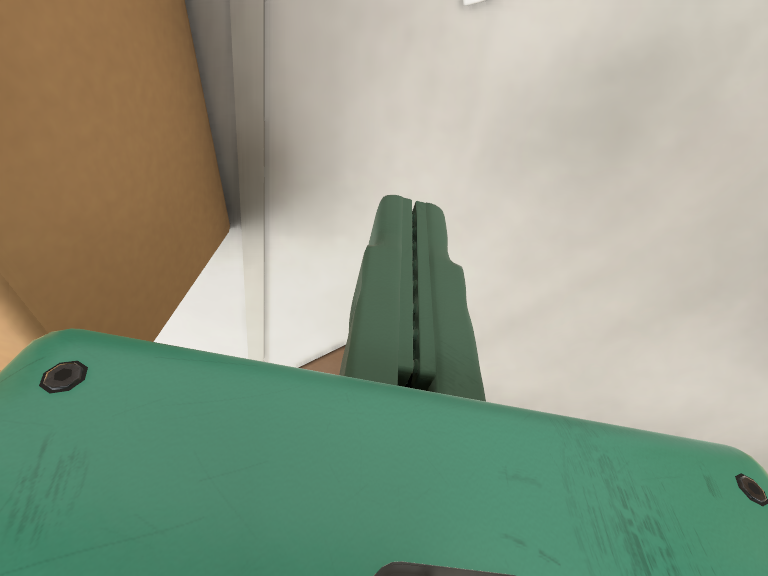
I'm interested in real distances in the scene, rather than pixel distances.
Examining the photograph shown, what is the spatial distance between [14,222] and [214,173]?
4.73 inches

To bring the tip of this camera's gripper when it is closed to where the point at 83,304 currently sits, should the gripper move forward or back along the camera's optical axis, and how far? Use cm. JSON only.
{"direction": "back", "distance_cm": 1.9}

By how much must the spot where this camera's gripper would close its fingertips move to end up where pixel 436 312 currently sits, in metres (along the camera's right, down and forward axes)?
(0.003, 0.041, -0.060)

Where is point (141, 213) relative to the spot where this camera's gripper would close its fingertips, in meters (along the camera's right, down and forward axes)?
(-0.110, 0.004, 0.005)

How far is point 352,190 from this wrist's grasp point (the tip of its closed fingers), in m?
0.087

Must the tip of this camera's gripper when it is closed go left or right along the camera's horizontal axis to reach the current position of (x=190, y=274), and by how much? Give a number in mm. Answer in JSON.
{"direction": "left", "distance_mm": 115}

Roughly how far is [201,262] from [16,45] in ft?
0.404

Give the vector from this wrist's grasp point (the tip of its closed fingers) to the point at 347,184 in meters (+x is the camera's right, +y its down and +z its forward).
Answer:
(-0.031, -0.029, 0.075)

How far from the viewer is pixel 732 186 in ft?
0.672

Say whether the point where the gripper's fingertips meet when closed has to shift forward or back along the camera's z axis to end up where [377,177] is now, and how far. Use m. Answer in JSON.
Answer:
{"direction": "forward", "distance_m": 0.071}

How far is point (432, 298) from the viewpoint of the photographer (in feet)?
0.279

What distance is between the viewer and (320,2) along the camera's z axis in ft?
0.520

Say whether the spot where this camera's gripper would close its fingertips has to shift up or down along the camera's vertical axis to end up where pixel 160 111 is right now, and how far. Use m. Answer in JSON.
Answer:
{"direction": "up", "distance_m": 0.040}

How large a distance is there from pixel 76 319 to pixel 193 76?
0.125m

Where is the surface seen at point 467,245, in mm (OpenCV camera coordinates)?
(58, -29, 242)

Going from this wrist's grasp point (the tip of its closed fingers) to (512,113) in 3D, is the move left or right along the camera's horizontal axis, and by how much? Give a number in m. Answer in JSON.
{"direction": "right", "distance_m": 0.059}

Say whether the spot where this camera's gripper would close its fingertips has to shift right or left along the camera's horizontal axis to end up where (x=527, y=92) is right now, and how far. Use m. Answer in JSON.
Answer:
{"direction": "right", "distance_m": 0.064}

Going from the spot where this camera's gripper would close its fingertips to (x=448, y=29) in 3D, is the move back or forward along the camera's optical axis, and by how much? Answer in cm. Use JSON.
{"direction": "forward", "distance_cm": 2.1}

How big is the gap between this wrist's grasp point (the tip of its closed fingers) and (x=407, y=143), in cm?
7.3

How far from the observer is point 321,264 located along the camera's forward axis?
261 mm
